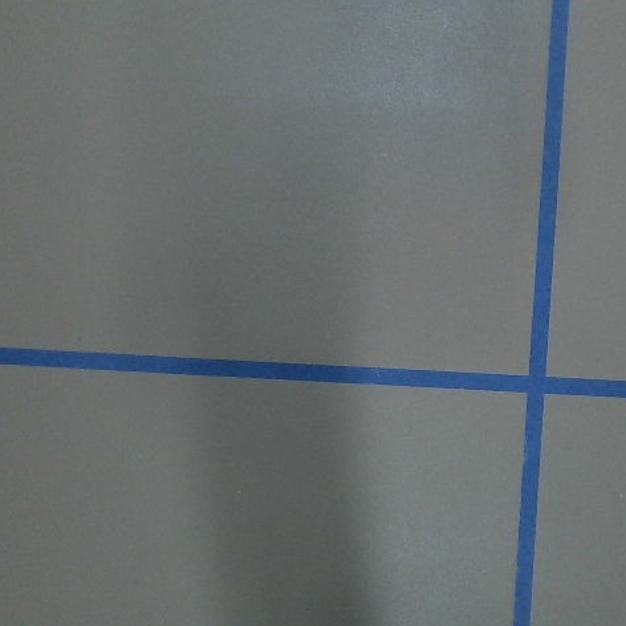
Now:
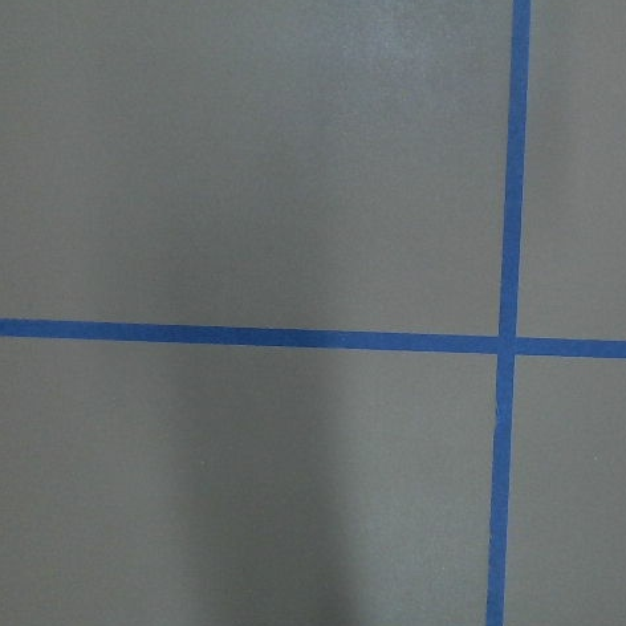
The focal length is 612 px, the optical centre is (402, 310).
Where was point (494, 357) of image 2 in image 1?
[523, 396]
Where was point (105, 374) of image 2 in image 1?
[148, 404]
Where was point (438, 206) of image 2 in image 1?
[472, 248]
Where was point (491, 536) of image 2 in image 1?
[518, 569]
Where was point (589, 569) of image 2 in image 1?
[613, 603]
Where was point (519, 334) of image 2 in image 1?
[549, 374]
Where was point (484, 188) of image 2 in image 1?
[518, 232]
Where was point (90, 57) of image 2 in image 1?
[140, 99]
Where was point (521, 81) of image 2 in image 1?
[556, 128]
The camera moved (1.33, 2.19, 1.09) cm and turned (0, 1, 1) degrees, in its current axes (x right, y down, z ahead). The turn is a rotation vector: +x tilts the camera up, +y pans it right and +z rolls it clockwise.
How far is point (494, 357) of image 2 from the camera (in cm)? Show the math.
Same point in image 1: (523, 396)
Lens distortion: small
Corrected for the turn = (523, 396) rotated by (0, -1, -1) degrees = (513, 394)
Shift in y = 394 - 357 = 37 px
Pixels from centre = 394 - 310 = 84 px
Depth = (focal length × move down - pixels from centre × move ahead) / shift = (612 × 2.19 - 84 × 1.09) / 37 = (1340.28 - 91.56) / 37 = 1248.72 / 37 = 33.7 cm
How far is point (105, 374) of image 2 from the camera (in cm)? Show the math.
Same point in image 1: (148, 404)
Lens distortion: small
Corrected for the turn = (148, 404) rotated by (0, -1, -1) degrees = (137, 409)
Shift in y = 409 - 374 = 35 px
Pixels from centre = 409 - 310 = 99 px
Depth = (focal length × move down - pixels from centre × move ahead) / shift = (612 × 2.19 - 99 × 1.09) / 35 = (1340.28 - 107.91) / 35 = 1232.37 / 35 = 35.2 cm
